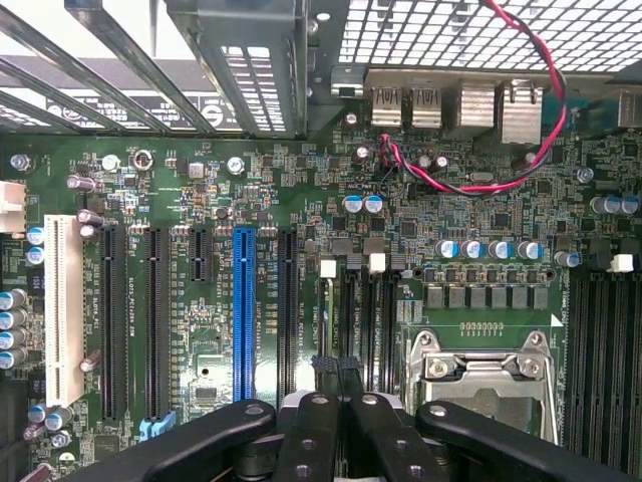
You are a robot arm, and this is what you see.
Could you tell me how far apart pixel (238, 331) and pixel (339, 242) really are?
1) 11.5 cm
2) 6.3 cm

2) 6.3 cm

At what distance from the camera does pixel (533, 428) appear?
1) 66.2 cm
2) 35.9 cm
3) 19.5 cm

3) 19.5 cm

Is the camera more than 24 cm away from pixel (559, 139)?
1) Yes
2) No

2) No

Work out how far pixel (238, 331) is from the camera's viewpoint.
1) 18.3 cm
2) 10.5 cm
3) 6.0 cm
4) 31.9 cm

1) 18.3 cm

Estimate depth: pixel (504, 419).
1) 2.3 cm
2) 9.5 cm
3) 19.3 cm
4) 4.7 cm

3) 19.3 cm

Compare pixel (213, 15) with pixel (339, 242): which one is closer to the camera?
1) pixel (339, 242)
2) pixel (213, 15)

2) pixel (213, 15)

